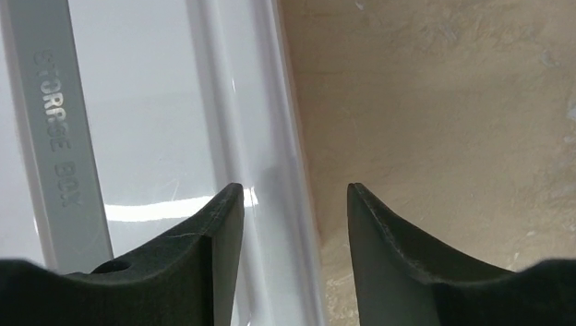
**Question:** how much further is the surface at (530,229) than the surface at (170,168) from the cam
**Answer:** Measured from the camera, the surface at (530,229) sits behind the surface at (170,168) by 4 inches.

**Question:** Of the surface at (110,106) and the surface at (486,30), which is a longer way from the camera?
**Answer:** Ranking the surface at (110,106) and the surface at (486,30) by depth, the farther comes out as the surface at (486,30).

**Question:** Can you tell if the surface at (565,255) is more than 5 inches away from the camera? True or false?
**Answer:** True

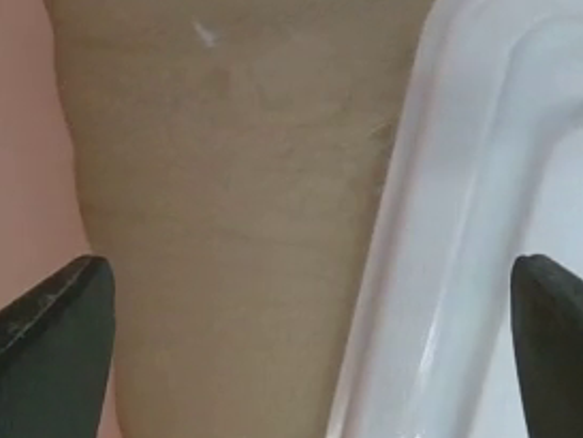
**Question:** Can you tell if the surface at (257,58) is more than 20 inches away from the camera? True or false?
**Answer:** False

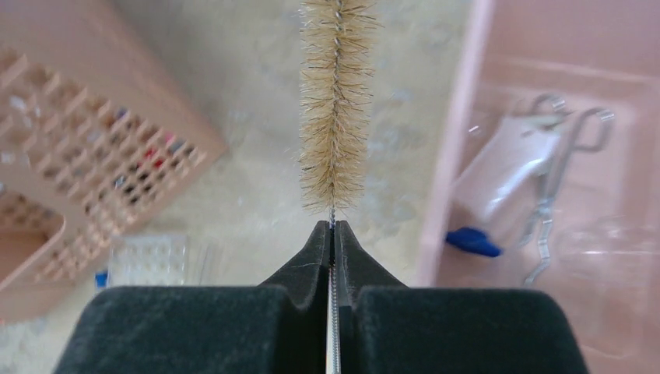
**Question:** Can you tell if the surface at (249,161) is more than 6.9 inches away from the camera? True or false?
**Answer:** True

